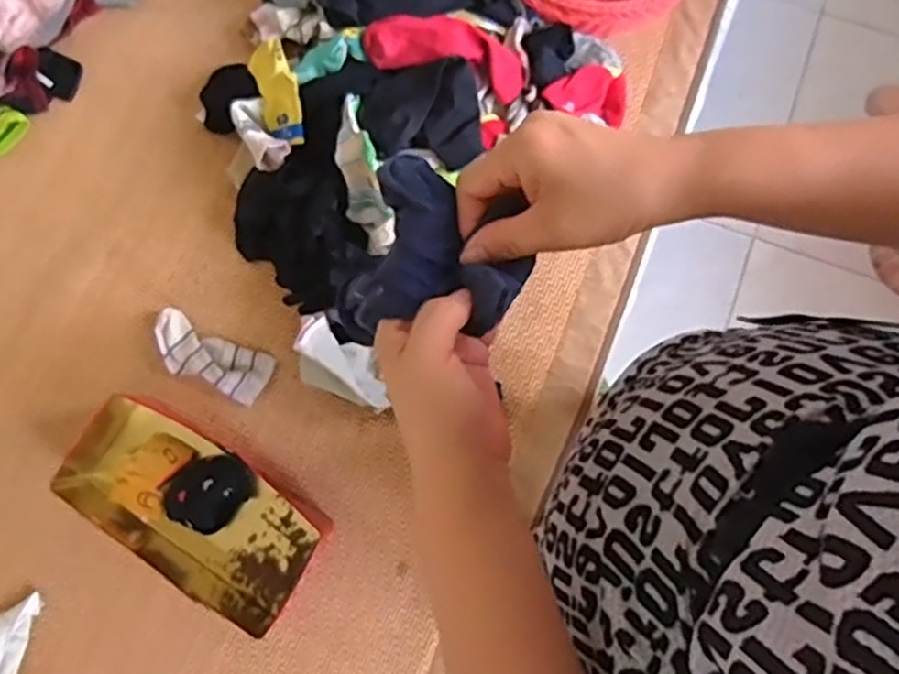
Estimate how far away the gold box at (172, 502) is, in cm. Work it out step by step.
Edge pixels: (82, 430), (297, 586)
True size ≈ 30.4 cm
Apparent size = √((297 - 82)² + (586 - 430)²) = 266 px
Focal length ≈ 700 px
Depth = focal length × true size / apparent size = 700 × 30.4 / 266 = 80.0 cm
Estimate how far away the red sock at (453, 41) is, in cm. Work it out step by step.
Edge pixels: (364, 31), (525, 80)
True size ≈ 20.1 cm
Apparent size = √((525 - 364)² + (80 - 31)²) = 168 px
Depth = focal length × true size / apparent size = 700 × 20.1 / 168 = 83.8 cm
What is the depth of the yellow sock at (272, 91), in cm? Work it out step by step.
Edge pixels: (263, 40), (292, 145)
True size ≈ 13.2 cm
Apparent size = √((292 - 263)² + (145 - 40)²) = 109 px
Depth = focal length × true size / apparent size = 700 × 13.2 / 109 = 84.8 cm
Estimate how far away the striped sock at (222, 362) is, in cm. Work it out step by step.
Edge pixels: (153, 324), (270, 381)
True size ≈ 16.0 cm
Apparent size = √((270 - 153)² + (381 - 324)²) = 130 px
Depth = focal length × true size / apparent size = 700 × 16.0 / 130 = 86.2 cm
